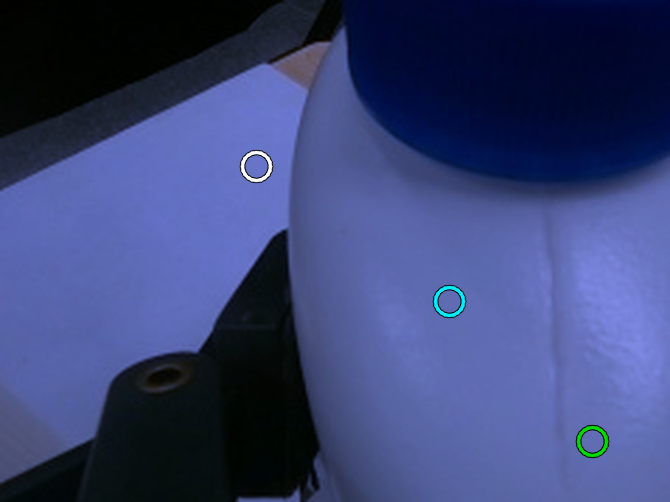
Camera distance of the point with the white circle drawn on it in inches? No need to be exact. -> 19
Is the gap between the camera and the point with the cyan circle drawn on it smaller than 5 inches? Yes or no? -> yes
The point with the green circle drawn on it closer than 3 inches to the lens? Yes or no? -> yes
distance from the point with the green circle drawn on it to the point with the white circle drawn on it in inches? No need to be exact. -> 18
